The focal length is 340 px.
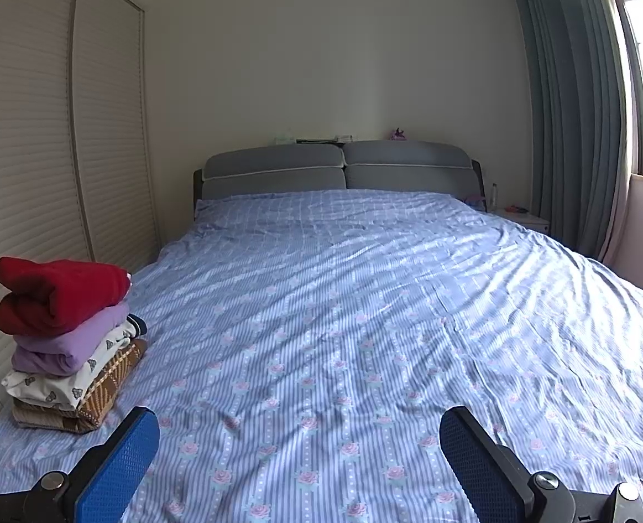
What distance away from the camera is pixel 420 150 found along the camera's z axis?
210.0cm

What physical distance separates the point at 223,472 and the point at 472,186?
2.190m

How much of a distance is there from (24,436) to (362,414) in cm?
55.4

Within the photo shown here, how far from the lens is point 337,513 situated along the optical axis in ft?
0.927

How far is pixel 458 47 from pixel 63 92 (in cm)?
256.2

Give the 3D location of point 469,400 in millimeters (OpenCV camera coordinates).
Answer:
(216, 190, 423)

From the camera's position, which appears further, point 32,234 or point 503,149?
point 503,149

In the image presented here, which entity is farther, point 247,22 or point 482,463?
point 247,22

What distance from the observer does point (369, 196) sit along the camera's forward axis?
176.1 cm

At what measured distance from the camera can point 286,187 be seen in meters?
1.995

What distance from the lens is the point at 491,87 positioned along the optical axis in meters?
2.135

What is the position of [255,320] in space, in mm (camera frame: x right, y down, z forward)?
(-131, 116, 660)

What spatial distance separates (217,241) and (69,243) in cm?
77.9

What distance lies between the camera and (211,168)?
2069 mm

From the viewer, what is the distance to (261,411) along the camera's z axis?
423 millimetres

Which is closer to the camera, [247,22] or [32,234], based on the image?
[32,234]

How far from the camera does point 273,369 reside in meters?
0.514

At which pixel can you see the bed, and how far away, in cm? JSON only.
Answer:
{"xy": [359, 335], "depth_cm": 59.1}
